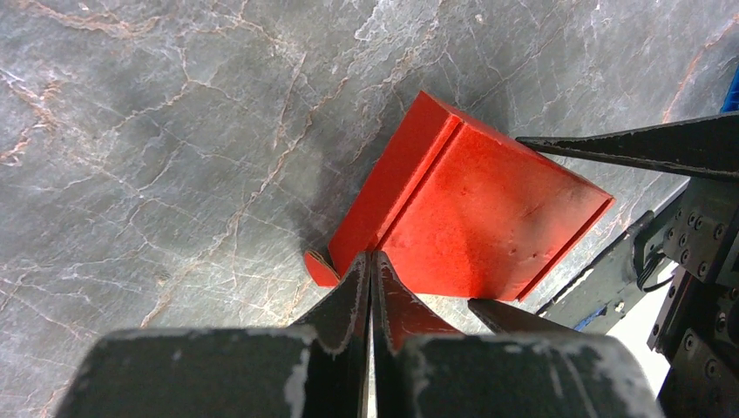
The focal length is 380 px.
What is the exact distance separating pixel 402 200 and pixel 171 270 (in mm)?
91

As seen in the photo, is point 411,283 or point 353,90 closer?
point 353,90

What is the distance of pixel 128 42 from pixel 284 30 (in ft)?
0.154

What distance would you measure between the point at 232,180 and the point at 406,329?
0.309 ft

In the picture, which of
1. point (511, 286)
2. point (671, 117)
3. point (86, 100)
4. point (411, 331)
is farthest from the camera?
point (671, 117)

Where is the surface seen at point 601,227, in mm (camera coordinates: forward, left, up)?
(291, -176, -14)

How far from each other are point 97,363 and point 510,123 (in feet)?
0.652

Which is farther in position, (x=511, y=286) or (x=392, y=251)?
(x=511, y=286)

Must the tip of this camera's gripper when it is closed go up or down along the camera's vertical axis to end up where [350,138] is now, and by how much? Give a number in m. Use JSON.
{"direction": "up", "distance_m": 0.048}

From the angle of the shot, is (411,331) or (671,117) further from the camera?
(671,117)

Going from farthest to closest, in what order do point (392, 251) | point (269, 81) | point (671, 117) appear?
point (671, 117) → point (392, 251) → point (269, 81)

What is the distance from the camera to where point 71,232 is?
0.121 metres

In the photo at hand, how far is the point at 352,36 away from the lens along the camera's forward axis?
0.457 ft

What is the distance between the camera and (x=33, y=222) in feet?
0.378

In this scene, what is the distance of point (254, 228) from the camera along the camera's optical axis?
0.152 metres

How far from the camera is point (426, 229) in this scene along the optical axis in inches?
6.05

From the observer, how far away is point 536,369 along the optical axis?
0.032 m

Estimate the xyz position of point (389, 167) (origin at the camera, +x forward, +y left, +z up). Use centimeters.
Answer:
(14.5, -0.6, 1.6)

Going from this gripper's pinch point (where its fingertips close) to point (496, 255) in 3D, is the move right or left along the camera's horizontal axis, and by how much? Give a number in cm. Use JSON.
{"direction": "right", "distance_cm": 6.2}

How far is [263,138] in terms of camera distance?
0.456ft

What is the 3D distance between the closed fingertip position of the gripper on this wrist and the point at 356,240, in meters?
0.010

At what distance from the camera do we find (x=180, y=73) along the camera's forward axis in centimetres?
11.8

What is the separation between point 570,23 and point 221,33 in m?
0.168

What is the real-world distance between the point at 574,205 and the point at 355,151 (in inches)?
4.45

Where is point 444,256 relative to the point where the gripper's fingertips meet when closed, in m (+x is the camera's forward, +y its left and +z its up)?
(0.020, -0.033, -0.002)

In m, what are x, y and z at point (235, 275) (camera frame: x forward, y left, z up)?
(0.156, 0.058, -0.027)

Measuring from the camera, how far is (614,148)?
0.476 feet
